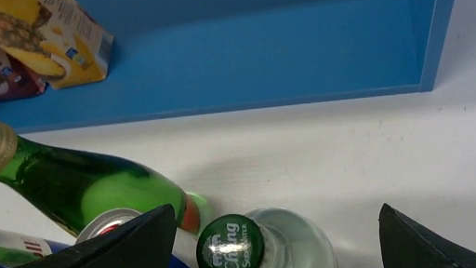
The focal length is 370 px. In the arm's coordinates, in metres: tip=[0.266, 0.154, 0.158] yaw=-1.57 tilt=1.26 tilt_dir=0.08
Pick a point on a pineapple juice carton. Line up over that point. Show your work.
Pineapple juice carton: pixel (33, 20)
Going straight down, the gripper lands at: (287, 226)
Error right in the image ≈ -0.241 m
Error up in the image ≈ 0.203 m
Image right, in the arm's axes = (cos(yaw), sin(yaw)) = (cos(-1.57), sin(-1.57)) = (0.001, -1.000)
Image up, in the arm's axes = (-sin(yaw), cos(yaw)) = (1.000, 0.001)
Move = error right × image right + error up × image up = -0.241 × (0.001, -1.000) + 0.203 × (1.000, 0.001) = (0.203, 0.241) m
Goal = tip + move = (0.266, 0.154) + (0.203, 0.241) = (0.469, 0.395) m
Length of the move = √(0.203² + 0.241²) = 0.315 m
Lined up before moving (within 0.02 m)? 0.315 ≥ 0.02, so no
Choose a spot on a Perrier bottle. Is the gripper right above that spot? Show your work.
Perrier bottle: pixel (72, 185)
Going straight down, the gripper lands at: (287, 226)
Error right in the image ≈ -0.124 m
Error up in the image ≈ 0.029 m
Image right, in the arm's axes = (cos(yaw), sin(yaw)) = (cos(-1.57), sin(-1.57)) = (0.001, -1.000)
Image up, in the arm's axes = (-sin(yaw), cos(yaw)) = (1.000, 0.001)
Move = error right × image right + error up × image up = -0.124 × (0.001, -1.000) + 0.029 × (1.000, 0.001) = (0.029, 0.124) m
Goal = tip + move = (0.266, 0.154) + (0.029, 0.124) = (0.295, 0.278) m
Length of the move = √(0.029² + 0.124²) = 0.127 m
Lined up (within 0.02 m)? 0.127 ≥ 0.02, so no
